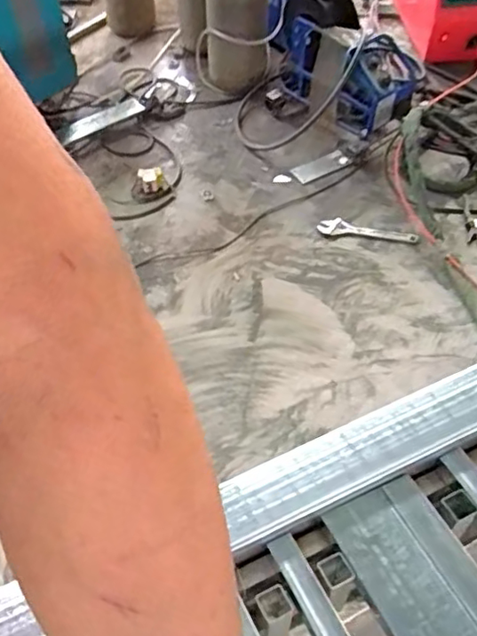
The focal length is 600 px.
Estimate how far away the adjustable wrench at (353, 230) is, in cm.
182.3
